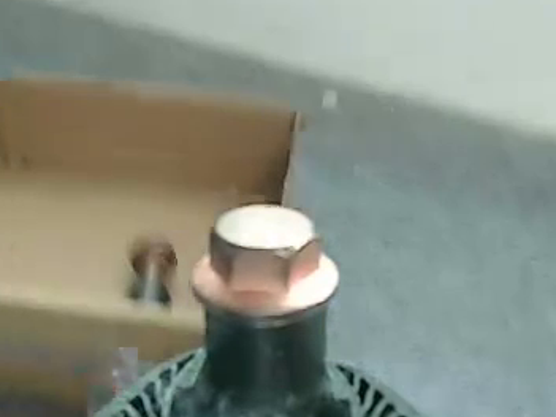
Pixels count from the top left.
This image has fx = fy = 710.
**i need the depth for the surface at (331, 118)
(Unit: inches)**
18.0 inches

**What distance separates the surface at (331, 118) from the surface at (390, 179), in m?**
0.073 meters

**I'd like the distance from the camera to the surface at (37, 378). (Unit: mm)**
257 millimeters

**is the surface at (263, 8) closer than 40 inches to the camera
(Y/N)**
Y

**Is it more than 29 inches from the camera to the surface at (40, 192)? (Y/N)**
N

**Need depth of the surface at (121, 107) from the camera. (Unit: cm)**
36.0 centimeters

